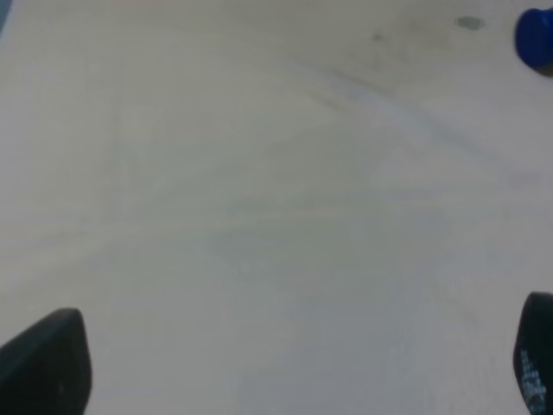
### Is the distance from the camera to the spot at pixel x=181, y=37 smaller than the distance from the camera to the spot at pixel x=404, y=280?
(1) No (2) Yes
(1) No

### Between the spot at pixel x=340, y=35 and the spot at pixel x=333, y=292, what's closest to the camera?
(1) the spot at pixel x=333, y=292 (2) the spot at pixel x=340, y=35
(1) the spot at pixel x=333, y=292

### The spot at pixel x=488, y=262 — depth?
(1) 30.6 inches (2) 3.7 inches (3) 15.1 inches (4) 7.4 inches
(3) 15.1 inches

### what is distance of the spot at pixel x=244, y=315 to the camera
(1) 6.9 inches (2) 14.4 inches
(2) 14.4 inches

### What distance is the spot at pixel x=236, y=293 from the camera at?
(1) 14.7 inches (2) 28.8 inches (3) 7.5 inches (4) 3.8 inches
(1) 14.7 inches

